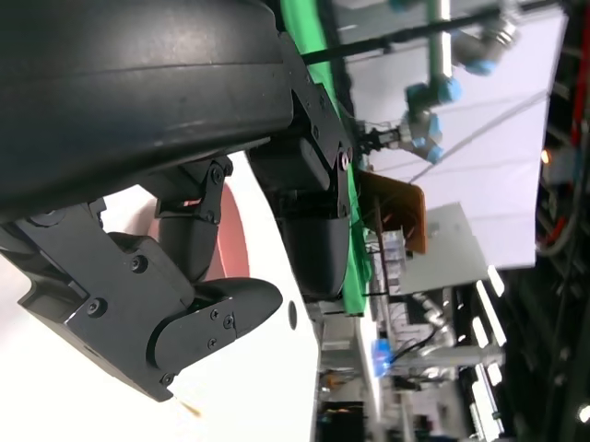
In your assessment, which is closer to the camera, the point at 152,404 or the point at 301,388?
the point at 152,404

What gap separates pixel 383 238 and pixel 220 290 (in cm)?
107.7

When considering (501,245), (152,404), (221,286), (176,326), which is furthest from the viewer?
(501,245)

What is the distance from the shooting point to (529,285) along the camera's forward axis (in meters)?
4.934

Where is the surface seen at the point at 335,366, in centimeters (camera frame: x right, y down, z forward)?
(14.5, 60.0, 150.4)

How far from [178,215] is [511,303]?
6.088m

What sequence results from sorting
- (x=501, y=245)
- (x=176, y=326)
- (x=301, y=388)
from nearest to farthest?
(x=176, y=326), (x=301, y=388), (x=501, y=245)

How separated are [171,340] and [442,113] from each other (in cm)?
214.4

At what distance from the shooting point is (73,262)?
0.069 meters

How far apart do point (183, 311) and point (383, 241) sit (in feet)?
3.612

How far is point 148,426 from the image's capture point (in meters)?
0.292

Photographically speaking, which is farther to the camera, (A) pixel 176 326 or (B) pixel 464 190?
(B) pixel 464 190

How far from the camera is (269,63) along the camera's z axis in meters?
0.084

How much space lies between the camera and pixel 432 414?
15.236 ft

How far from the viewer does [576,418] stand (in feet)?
13.799

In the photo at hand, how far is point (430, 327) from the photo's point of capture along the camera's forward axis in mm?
3115

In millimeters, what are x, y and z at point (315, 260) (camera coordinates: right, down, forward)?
(6, 15, 137)

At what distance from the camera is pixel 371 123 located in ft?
6.132

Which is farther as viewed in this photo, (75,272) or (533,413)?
(533,413)

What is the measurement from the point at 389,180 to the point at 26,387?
1.155 meters

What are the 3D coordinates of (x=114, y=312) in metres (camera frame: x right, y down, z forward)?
(-0.039, 0.019, 0.077)

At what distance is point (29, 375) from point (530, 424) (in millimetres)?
6327

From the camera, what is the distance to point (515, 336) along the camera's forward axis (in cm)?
519.0
